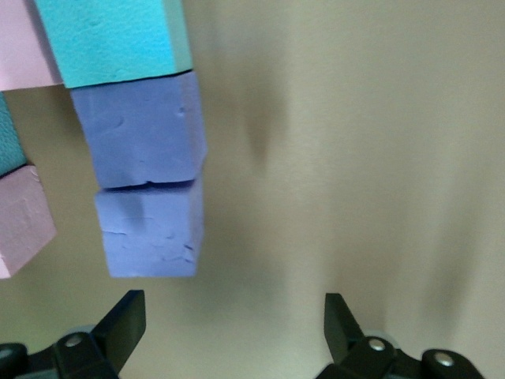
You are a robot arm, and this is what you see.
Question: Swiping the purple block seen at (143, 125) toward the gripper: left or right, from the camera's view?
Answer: right

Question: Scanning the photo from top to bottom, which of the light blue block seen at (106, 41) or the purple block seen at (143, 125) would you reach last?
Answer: the purple block

